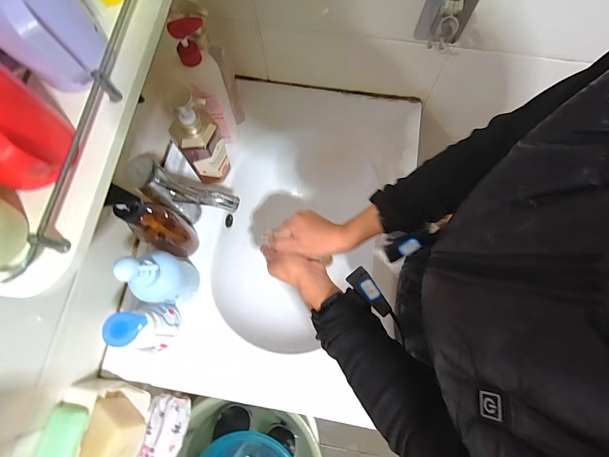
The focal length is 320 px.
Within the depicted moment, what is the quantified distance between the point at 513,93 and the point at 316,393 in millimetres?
638

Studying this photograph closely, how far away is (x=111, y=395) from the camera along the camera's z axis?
0.495 metres

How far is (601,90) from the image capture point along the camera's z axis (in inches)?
7.82

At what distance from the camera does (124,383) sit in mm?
525

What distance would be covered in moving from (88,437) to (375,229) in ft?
1.594

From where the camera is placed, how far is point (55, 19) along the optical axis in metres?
0.255

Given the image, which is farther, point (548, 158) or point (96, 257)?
point (96, 257)

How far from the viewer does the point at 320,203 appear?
0.786m

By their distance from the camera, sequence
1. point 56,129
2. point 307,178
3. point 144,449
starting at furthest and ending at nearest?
1. point 307,178
2. point 144,449
3. point 56,129

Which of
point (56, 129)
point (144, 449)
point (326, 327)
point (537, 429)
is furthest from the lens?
point (144, 449)

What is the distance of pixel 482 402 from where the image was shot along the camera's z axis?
204 mm

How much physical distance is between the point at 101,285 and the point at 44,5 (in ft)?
1.320

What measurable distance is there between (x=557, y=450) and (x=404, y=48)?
576 mm

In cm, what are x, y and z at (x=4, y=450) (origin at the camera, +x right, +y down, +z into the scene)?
(-35.1, 26.0, 37.6)

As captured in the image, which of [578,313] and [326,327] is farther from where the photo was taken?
[326,327]

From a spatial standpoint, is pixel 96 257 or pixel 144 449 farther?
pixel 144 449

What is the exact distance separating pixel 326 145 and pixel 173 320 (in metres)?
0.451

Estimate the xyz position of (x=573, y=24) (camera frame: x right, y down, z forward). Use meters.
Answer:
(0.380, -0.289, 0.455)

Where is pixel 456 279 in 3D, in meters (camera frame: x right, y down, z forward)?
(0.127, 0.043, 0.270)

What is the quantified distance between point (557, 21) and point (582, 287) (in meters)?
0.476

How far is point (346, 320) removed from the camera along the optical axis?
384 mm

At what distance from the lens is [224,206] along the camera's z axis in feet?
1.728

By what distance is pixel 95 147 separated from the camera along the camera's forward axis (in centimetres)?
30.6
